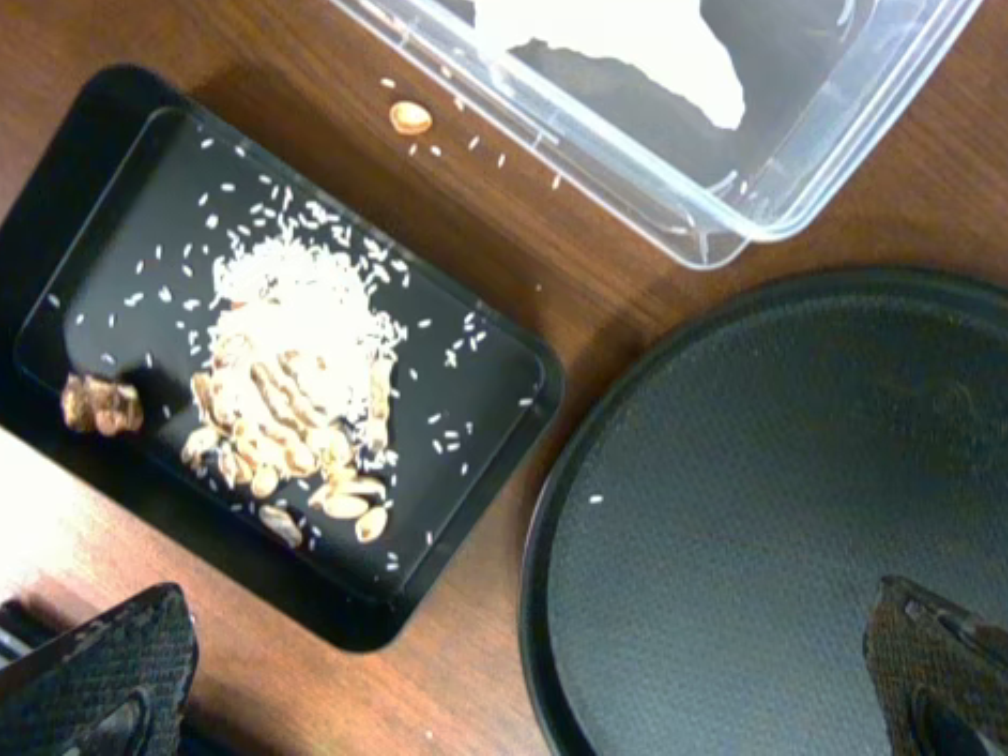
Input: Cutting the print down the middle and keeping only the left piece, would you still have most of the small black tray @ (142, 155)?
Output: yes
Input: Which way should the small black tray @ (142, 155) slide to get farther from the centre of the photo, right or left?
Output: left
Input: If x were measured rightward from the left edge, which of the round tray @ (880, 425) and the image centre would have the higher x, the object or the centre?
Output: the object
